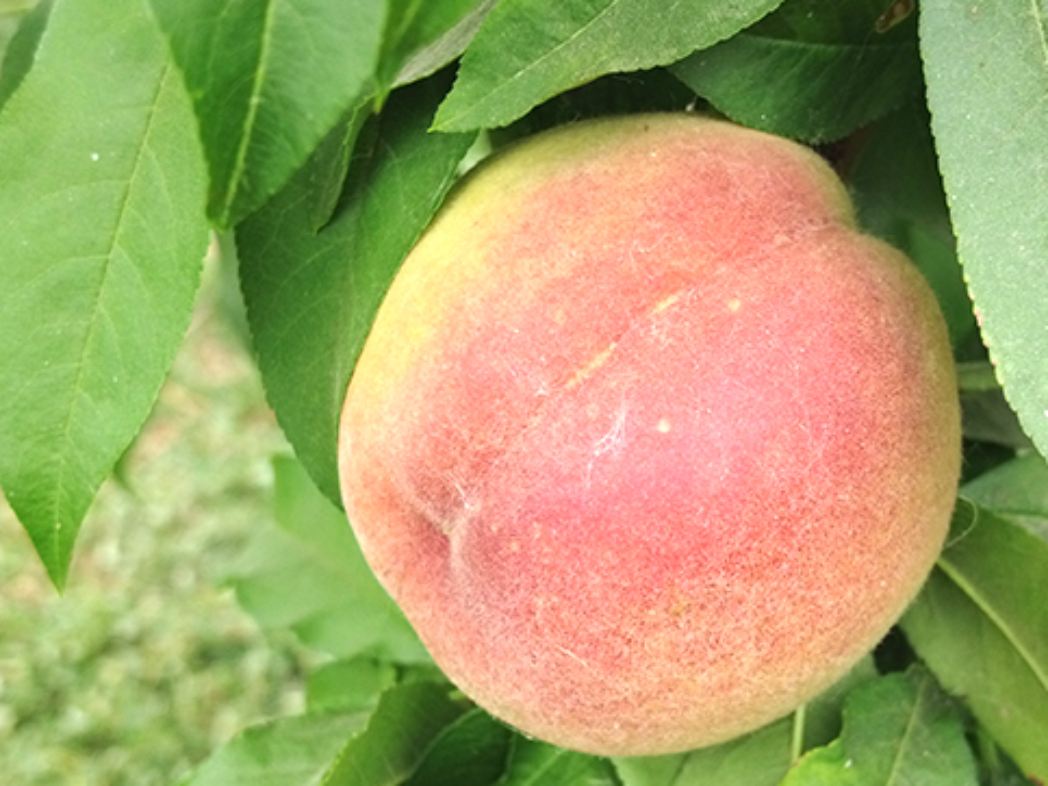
camera-to-peach @ [652, 433] distance (centimeters) ... 26.6
the peach @ [652, 433] grasp width (centimeters) ... 7.2
